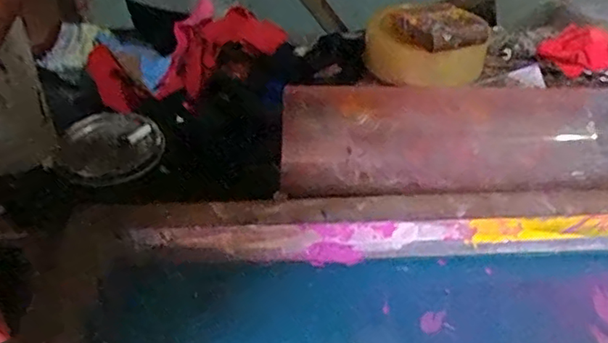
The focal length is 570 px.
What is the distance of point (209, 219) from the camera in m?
0.428

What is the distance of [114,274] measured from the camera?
426mm

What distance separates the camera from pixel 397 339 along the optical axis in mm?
391

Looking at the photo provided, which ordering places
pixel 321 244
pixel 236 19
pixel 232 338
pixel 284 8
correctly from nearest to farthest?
pixel 232 338 → pixel 321 244 → pixel 236 19 → pixel 284 8

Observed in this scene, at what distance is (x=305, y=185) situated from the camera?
1.566 feet

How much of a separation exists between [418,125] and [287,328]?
20.3 cm

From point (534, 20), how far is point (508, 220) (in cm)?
82.0

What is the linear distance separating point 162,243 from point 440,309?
213 mm

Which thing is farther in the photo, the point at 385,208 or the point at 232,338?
the point at 385,208

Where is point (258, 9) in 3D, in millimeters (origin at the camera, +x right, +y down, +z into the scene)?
(-80, -286, 1003)

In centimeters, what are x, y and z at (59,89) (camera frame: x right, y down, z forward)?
(-26.1, -8.7, 60.4)

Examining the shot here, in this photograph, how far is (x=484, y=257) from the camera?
452mm

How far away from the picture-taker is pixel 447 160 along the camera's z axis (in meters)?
0.477

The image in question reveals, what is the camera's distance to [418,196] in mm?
459

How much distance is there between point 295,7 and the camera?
1.036 m

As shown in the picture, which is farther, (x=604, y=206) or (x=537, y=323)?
(x=604, y=206)

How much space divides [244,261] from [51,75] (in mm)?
319

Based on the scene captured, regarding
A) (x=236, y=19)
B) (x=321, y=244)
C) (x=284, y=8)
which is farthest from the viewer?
(x=284, y=8)

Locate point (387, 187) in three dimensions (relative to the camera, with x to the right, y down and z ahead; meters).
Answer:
(0.069, 0.013, 0.471)

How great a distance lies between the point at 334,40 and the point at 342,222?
1.166ft

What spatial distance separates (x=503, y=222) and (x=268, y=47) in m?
0.347

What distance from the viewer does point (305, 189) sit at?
478 millimetres

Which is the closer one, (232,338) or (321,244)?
(232,338)
